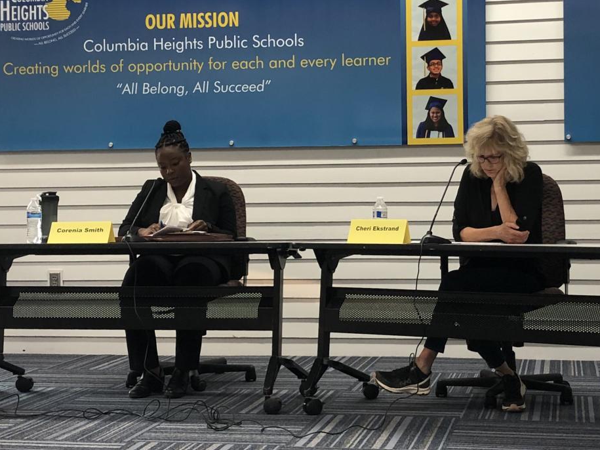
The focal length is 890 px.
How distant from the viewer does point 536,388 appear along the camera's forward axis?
3415 millimetres

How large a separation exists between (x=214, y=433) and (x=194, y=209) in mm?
1110

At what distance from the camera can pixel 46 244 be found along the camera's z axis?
3.52m

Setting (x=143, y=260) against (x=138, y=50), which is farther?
(x=138, y=50)

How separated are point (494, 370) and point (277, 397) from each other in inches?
34.9

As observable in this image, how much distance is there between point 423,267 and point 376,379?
1356 mm

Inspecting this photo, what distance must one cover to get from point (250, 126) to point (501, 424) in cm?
240

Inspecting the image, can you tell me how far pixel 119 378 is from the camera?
425 cm

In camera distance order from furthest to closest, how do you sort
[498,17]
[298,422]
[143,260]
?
[498,17]
[143,260]
[298,422]

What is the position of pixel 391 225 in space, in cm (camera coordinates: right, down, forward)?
(33, 0, 320)

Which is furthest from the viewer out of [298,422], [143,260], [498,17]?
[498,17]

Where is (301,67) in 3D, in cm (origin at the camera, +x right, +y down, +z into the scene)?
(1, -86, 483)

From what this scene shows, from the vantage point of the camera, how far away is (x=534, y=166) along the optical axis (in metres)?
3.40

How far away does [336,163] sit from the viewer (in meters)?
4.83

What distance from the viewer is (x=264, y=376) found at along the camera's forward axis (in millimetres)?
4257

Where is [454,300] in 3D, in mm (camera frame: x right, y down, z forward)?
(555, 271, 3146)

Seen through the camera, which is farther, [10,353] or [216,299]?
[10,353]

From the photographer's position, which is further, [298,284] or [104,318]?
[298,284]

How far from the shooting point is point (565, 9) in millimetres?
4519

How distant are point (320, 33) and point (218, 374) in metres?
1.90

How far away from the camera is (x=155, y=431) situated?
3112mm

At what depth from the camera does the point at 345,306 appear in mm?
3395

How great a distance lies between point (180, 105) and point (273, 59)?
581 millimetres
